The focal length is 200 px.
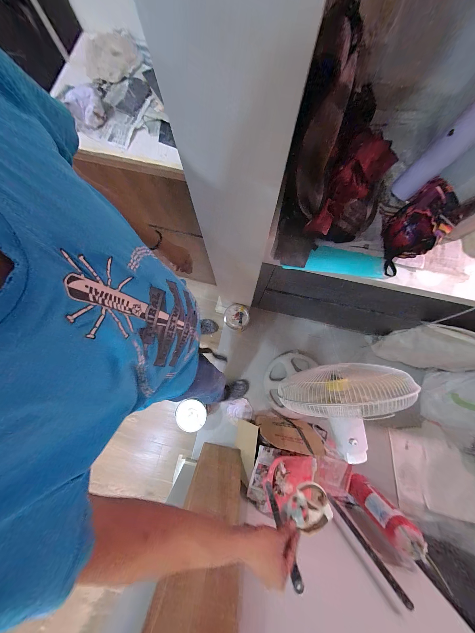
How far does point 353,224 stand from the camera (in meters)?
0.599

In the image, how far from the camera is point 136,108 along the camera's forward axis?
60.8 centimetres

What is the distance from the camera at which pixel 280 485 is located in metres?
1.028

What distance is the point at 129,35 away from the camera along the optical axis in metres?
0.617

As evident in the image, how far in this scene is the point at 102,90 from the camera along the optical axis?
61.5 centimetres

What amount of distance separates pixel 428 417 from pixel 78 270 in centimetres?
191.2

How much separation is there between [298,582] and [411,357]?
1.111 m

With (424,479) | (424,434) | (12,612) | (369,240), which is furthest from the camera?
(424,434)

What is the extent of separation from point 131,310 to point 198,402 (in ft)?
3.444

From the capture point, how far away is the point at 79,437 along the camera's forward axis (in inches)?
8.17

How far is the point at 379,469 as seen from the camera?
1273 millimetres

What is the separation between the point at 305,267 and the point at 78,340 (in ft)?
1.948

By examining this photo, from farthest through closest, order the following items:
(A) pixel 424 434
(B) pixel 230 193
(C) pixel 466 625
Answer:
(A) pixel 424 434
(C) pixel 466 625
(B) pixel 230 193

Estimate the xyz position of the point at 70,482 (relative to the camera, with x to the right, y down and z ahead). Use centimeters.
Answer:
(-16.8, 16.6, 20.3)

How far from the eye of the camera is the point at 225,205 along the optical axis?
17.74 inches

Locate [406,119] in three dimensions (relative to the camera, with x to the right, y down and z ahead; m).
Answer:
(0.548, -0.638, 0.656)

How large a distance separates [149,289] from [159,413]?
4.566ft

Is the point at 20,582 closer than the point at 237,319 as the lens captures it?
Yes

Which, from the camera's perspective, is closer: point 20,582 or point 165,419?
point 20,582

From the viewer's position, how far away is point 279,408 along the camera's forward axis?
1306 mm

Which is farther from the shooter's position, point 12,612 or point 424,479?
point 424,479

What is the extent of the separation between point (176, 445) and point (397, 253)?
1.521 metres

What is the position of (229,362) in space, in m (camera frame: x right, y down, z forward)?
(-0.056, 0.318, 1.405)
